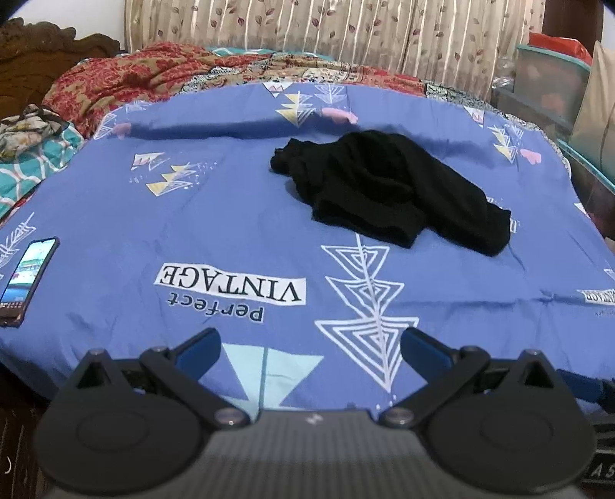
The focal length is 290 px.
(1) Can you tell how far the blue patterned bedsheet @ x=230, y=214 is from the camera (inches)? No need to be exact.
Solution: 15
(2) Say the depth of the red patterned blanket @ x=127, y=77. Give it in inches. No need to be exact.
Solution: 25
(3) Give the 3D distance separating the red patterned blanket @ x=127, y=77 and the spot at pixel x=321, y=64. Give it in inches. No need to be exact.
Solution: 28
